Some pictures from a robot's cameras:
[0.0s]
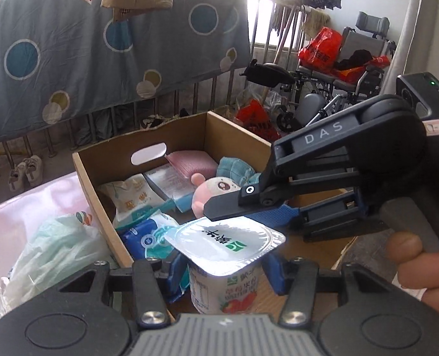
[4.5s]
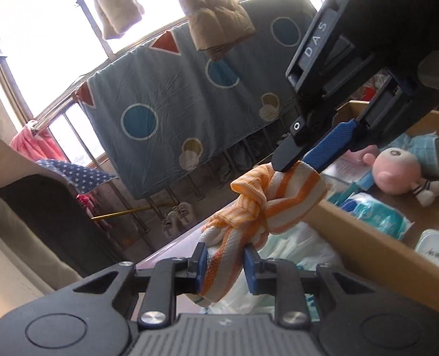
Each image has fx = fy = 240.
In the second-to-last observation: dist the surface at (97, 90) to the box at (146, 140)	105.1 centimeters
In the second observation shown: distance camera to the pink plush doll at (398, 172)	32.8 centimeters
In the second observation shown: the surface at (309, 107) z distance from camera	13.5 centimeters
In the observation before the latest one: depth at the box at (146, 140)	44.3 centimeters
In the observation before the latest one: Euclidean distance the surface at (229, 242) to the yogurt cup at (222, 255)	1.2 centimeters
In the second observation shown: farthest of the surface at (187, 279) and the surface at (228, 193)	the surface at (228, 193)
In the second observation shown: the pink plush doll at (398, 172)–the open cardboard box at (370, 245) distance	20.3 centimeters
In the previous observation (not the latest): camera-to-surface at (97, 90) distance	121.1 centimeters
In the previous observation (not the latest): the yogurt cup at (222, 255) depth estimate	12.2 centimeters
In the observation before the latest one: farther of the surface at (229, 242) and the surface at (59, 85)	the surface at (59, 85)
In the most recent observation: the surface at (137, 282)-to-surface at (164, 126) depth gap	131.8 centimeters
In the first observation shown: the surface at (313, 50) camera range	134.3 centimeters
